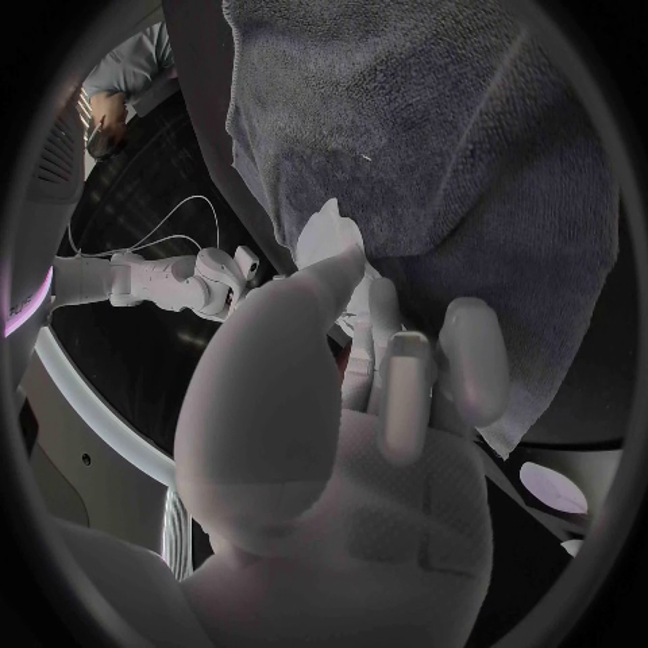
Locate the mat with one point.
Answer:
(432, 150)

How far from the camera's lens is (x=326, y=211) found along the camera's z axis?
0.12 meters

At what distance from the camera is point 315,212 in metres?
0.14
